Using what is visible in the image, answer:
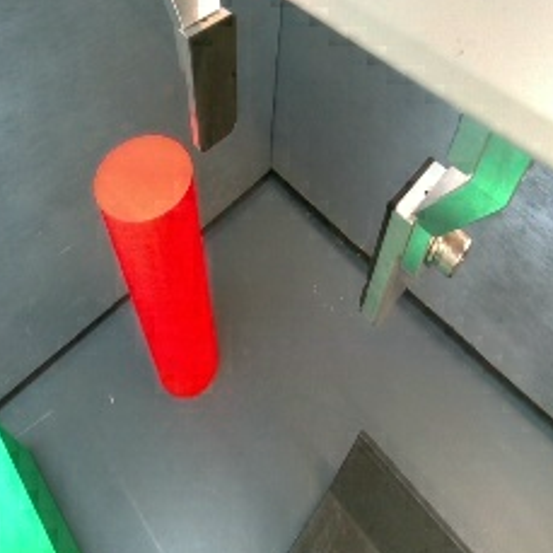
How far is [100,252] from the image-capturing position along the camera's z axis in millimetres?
315

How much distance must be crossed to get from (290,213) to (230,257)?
0.243 feet

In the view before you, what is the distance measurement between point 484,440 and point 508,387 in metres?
0.04

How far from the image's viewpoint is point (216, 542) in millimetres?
248

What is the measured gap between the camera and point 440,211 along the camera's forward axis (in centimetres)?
10.1

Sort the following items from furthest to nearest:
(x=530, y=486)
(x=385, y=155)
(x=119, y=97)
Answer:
(x=385, y=155) > (x=119, y=97) > (x=530, y=486)

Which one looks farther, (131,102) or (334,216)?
(334,216)

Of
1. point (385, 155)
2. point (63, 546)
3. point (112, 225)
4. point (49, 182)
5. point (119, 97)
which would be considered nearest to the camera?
point (112, 225)

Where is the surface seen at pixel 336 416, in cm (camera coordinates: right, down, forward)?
(4.6, 8.1, 29.2)

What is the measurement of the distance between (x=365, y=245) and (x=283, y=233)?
8.0cm

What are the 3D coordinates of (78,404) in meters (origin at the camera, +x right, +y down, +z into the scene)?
(-0.155, 0.075, 0.288)

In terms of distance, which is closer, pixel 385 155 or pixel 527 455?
pixel 527 455

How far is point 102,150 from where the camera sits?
1.031 feet

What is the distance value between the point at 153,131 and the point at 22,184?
11.1 cm

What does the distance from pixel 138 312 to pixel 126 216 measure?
66mm

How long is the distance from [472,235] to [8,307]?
371mm

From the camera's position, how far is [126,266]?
0.655 feet

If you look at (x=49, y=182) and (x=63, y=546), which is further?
(x=49, y=182)

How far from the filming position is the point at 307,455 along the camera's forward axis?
0.909ft

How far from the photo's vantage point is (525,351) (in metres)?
0.29

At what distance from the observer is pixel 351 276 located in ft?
1.17

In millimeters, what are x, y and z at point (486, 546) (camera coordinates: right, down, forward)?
(140, 135, 253)

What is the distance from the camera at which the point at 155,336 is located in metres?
0.24
